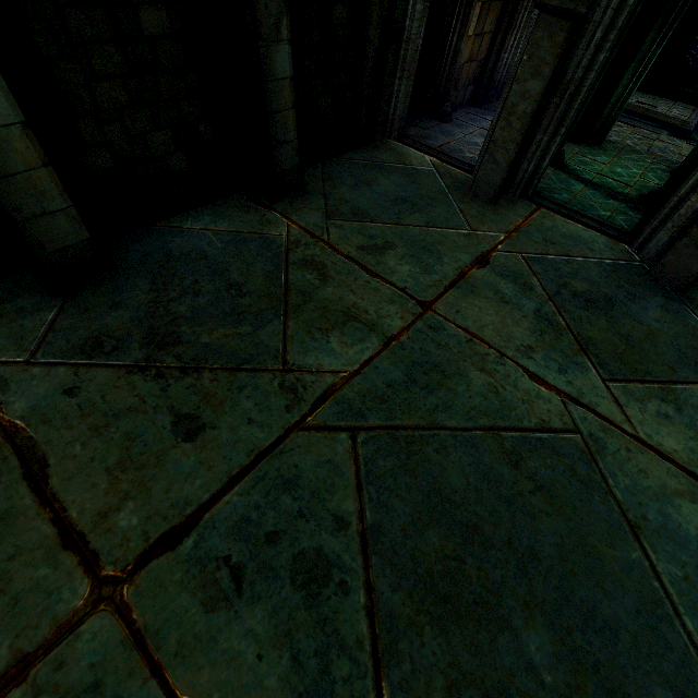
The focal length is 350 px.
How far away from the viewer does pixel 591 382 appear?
4.01 m

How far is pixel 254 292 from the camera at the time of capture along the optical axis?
14.1 feet

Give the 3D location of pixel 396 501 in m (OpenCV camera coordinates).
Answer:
(0.40, 1.28, 2.93)

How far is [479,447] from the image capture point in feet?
10.9

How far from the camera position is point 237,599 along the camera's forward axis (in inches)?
94.7

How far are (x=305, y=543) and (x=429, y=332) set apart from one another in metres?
2.64

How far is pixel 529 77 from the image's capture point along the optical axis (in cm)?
513

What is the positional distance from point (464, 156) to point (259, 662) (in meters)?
9.41

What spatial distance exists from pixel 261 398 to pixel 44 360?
2.14m

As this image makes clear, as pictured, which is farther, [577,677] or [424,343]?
[424,343]

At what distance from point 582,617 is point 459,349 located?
253cm

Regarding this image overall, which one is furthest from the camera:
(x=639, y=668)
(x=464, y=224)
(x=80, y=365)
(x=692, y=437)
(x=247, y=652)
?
(x=464, y=224)

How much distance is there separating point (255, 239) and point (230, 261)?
1.93 feet

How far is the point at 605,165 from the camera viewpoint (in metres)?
8.85

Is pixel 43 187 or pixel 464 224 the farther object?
pixel 464 224

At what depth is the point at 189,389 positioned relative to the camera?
3.37 meters

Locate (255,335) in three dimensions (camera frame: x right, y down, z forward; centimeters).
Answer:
(-104, -15, 388)

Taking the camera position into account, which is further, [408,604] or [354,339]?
[354,339]

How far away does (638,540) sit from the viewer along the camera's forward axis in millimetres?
2959

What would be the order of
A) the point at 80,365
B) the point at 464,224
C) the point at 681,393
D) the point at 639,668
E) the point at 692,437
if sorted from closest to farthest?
the point at 639,668 → the point at 80,365 → the point at 692,437 → the point at 681,393 → the point at 464,224

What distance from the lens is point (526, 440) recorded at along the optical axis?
3441mm

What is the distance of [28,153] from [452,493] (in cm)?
491

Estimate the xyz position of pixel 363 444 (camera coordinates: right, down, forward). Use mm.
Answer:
(136, 880, 3219)
